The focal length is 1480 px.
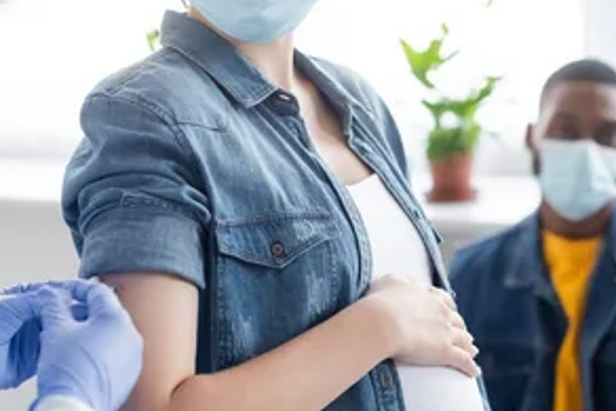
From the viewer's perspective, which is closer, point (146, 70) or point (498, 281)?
point (146, 70)

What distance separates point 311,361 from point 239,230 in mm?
119

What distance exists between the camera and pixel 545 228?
2.27 meters

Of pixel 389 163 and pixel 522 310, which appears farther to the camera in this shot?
pixel 522 310

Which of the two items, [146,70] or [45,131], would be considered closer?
[146,70]

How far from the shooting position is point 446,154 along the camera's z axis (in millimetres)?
2538

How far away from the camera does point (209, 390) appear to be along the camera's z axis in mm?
1130

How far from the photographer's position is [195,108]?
3.97 feet

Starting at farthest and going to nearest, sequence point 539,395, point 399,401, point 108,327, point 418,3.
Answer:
point 418,3 > point 539,395 > point 399,401 > point 108,327

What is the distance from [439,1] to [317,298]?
5.02 feet

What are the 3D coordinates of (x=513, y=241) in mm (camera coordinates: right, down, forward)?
(315, 55, 2272)

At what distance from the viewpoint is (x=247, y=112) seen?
1.28 m

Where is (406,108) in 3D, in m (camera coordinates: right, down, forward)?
(0.18, -0.18, 2.72)

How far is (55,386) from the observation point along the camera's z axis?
1055 millimetres

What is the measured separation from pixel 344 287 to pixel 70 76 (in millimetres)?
1856

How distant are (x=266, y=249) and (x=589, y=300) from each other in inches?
41.7

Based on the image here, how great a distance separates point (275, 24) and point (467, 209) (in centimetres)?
124

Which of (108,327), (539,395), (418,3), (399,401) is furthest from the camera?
(418,3)

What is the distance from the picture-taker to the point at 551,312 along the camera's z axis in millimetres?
2198

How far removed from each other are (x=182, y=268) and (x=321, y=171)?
0.20m

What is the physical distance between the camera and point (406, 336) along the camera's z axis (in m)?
1.25

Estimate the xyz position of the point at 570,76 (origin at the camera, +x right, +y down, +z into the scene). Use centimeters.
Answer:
(40, -19, 223)

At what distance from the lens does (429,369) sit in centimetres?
135
